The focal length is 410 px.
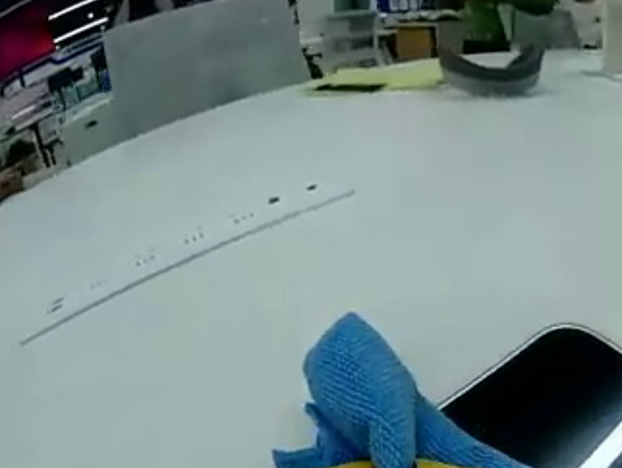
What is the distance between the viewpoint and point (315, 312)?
209mm

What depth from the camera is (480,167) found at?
324mm

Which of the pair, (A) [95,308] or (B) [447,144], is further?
(B) [447,144]

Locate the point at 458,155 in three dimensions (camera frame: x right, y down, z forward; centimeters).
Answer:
(13.3, -7.4, 35.4)

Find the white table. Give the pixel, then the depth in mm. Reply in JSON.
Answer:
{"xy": [518, 217], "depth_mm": 246}

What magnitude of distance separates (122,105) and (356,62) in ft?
7.732

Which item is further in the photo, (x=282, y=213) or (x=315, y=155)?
(x=315, y=155)

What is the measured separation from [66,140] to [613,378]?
9.136 feet

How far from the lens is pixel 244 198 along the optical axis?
0.357m

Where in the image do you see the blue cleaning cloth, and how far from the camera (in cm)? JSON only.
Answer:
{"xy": [373, 399], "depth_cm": 11.0}

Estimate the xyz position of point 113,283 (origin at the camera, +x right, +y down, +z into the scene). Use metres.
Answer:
(-0.152, 0.033, 0.285)

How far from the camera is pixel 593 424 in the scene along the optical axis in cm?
10.9

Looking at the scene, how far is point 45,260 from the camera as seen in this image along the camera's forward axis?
0.364m

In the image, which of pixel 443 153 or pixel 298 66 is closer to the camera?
pixel 443 153

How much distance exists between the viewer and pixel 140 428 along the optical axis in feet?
0.538

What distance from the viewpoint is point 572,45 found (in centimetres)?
120.6

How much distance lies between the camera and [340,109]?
0.582 metres

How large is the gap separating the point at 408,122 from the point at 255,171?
193 mm

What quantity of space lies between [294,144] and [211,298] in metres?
0.273
